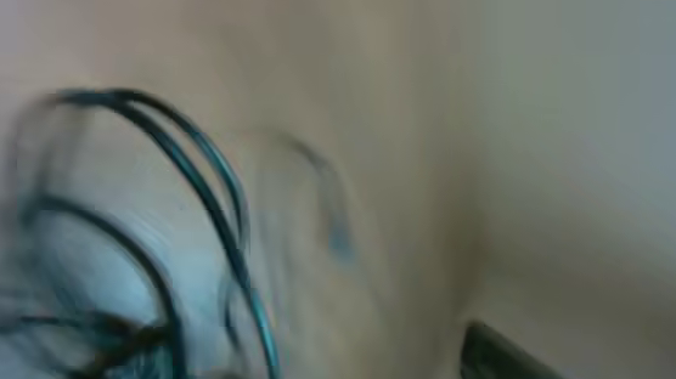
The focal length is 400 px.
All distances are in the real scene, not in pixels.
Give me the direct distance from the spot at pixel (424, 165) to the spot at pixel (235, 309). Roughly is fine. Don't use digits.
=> Thirty centimetres.
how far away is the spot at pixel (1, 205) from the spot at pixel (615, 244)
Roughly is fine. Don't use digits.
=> Seventy-nine centimetres.
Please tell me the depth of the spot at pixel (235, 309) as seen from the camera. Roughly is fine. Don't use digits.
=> Twenty-eight centimetres.
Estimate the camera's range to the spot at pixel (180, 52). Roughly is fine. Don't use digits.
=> Twenty centimetres.
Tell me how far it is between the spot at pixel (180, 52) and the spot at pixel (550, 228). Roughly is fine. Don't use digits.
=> Seventy-one centimetres.
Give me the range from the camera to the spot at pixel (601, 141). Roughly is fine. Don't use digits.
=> Fifty centimetres.
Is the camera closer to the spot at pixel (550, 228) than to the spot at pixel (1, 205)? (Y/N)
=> N.
